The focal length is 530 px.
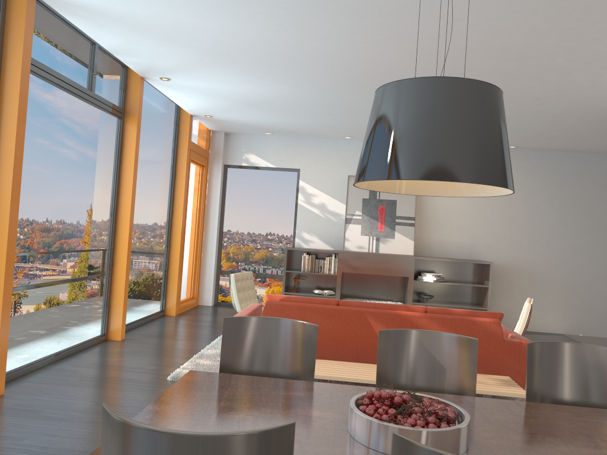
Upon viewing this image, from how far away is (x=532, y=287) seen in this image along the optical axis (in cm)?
909

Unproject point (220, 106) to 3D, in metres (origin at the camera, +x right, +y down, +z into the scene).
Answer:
(-1.18, -1.67, 7.52)

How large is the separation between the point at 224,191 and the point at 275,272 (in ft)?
5.71

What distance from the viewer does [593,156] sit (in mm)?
9060

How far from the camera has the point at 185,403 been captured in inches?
81.2

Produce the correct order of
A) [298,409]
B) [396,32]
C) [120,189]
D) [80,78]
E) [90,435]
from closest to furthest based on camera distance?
[298,409] → [90,435] → [396,32] → [80,78] → [120,189]

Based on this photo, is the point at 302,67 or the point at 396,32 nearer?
the point at 396,32

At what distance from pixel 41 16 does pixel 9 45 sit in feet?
2.20

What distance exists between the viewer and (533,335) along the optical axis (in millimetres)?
8709

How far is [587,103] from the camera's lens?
612 centimetres

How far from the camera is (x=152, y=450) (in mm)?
1141

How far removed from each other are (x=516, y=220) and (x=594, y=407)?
7.09 metres

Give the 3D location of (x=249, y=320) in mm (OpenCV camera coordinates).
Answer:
(-275, 499, 2694)

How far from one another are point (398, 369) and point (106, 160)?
4.54 metres

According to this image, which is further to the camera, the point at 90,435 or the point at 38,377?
the point at 38,377

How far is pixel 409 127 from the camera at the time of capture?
1698 mm

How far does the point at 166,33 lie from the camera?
4.79 m

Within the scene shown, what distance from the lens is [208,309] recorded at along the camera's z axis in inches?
355

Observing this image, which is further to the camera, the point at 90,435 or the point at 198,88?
the point at 198,88

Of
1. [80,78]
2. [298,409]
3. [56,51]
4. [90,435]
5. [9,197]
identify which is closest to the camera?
[298,409]

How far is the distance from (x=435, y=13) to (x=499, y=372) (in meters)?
2.99

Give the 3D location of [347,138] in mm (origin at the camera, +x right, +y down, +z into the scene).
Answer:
(775, -1495, 9350)

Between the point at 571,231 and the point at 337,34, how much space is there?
6494mm
